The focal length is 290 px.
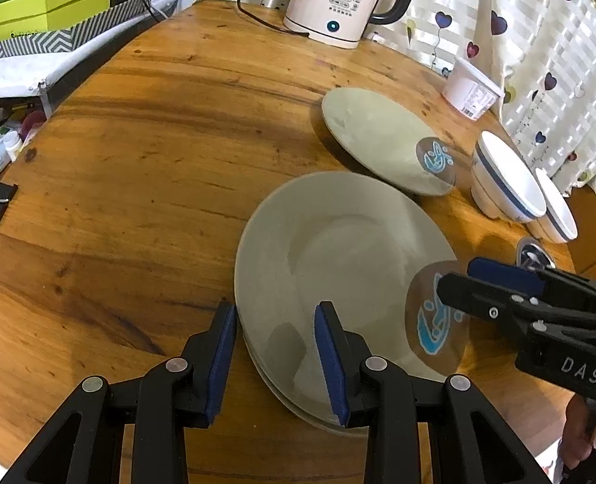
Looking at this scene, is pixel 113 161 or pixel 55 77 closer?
pixel 113 161

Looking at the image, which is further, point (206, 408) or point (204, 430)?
point (204, 430)

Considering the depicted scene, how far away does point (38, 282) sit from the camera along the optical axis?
0.108 m

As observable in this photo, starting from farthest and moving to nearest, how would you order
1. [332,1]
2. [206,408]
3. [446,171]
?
[332,1] → [446,171] → [206,408]

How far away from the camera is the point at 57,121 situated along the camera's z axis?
16.1 cm

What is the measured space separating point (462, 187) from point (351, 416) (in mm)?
294

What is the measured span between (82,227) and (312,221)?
0.444 ft

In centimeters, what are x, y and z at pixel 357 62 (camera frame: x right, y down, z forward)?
(10.0, -28.2, 38.0)

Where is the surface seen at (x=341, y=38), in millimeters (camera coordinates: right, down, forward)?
(82, -339, 387)

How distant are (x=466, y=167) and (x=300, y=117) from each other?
8.87 inches

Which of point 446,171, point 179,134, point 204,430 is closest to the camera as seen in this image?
point 204,430

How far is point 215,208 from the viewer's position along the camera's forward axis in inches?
6.61

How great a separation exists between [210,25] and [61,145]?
0.308m

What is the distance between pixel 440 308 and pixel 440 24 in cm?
70.8

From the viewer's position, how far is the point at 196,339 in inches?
3.42

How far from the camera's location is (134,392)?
0.207 feet

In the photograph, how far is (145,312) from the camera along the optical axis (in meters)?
0.125

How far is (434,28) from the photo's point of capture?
0.493m

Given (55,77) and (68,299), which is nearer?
(68,299)

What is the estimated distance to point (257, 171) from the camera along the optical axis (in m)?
0.193

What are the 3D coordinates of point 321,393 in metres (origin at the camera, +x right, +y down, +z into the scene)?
(0.011, 0.064, 0.109)

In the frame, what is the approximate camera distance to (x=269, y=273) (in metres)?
0.126

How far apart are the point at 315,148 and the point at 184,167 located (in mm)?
107
